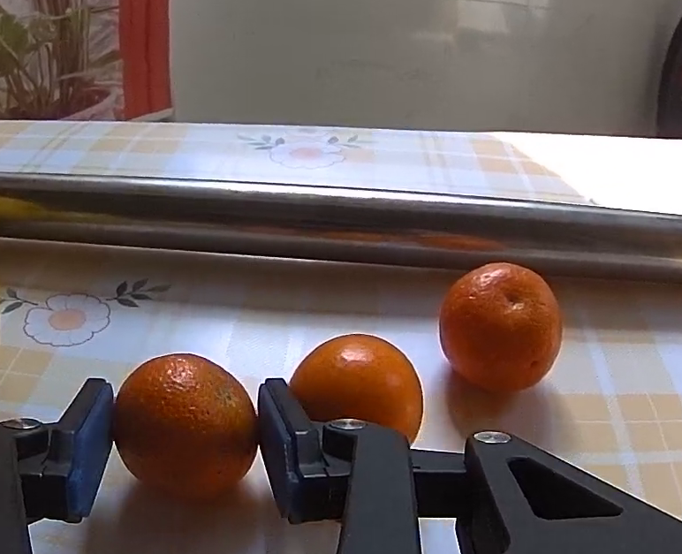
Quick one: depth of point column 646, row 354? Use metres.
approximately 0.226 metres

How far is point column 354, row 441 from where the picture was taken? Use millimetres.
approximately 104 millimetres

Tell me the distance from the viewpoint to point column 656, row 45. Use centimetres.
approximately 126.2 centimetres

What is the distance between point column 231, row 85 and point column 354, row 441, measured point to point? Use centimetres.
approximately 130.9 centimetres

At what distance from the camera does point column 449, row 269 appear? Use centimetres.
approximately 25.2 centimetres

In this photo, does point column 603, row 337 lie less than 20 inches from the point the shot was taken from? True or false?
true

